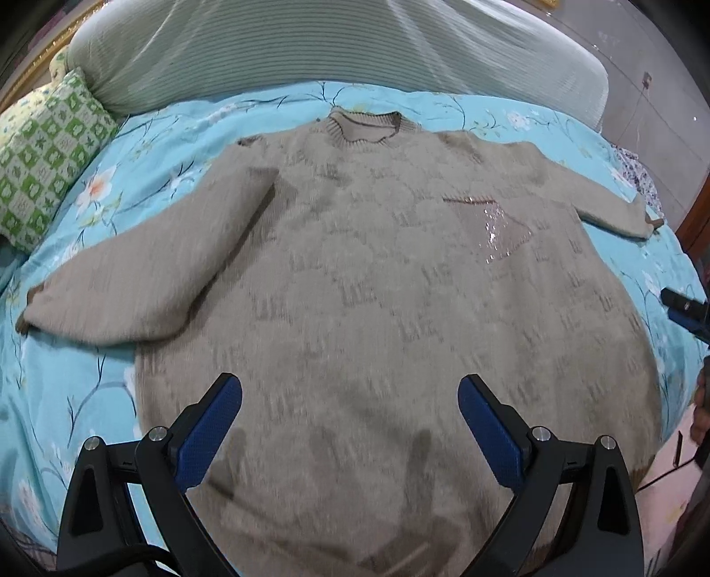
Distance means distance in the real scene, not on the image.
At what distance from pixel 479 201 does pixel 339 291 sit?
21.7 cm

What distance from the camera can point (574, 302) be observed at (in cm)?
21.2

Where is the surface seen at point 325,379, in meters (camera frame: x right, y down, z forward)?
(-0.016, 0.056, 0.182)

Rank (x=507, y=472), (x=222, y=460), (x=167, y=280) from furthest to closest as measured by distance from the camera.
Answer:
(x=167, y=280)
(x=222, y=460)
(x=507, y=472)

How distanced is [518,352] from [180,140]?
1.779 ft

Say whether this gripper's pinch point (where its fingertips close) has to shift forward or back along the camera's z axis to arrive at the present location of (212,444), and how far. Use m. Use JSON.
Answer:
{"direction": "back", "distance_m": 0.051}

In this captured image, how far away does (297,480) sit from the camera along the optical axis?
0.144 m

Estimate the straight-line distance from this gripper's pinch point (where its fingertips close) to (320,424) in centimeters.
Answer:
6.2

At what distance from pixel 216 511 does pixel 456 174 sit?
0.439m

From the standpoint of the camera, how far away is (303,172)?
0.296 metres

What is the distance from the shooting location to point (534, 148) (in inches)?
14.35

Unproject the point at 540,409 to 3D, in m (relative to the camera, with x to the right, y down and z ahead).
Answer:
(0.147, 0.086, 0.160)

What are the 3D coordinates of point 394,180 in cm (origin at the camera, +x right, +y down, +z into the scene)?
(5.4, -14.2, 30.6)

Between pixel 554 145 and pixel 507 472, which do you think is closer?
pixel 507 472

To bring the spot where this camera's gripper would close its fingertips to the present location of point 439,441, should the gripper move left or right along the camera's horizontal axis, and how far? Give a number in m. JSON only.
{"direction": "right", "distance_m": 0.060}

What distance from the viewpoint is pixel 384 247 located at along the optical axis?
250 millimetres

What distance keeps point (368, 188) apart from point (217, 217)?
16.7 centimetres

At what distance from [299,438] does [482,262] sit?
8.72 inches

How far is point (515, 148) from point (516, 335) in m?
0.380

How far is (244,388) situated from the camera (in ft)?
0.577

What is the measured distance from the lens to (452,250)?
25.1cm

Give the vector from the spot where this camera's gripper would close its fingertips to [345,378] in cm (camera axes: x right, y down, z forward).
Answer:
(-0.3, 2.0, 5.2)

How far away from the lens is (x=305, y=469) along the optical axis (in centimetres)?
14.9

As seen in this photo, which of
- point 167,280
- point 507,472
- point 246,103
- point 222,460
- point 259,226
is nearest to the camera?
point 507,472

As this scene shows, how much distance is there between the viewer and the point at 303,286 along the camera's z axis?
0.735ft

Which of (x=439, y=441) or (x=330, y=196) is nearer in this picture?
(x=439, y=441)

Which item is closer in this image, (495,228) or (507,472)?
(507,472)
